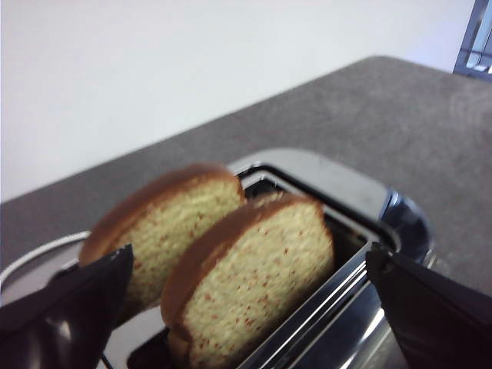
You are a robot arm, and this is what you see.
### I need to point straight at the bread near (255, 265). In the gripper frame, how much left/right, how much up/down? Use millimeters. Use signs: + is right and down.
[2, 24]

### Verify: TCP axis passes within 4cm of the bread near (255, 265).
Yes

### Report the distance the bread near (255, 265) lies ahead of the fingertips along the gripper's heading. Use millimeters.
29

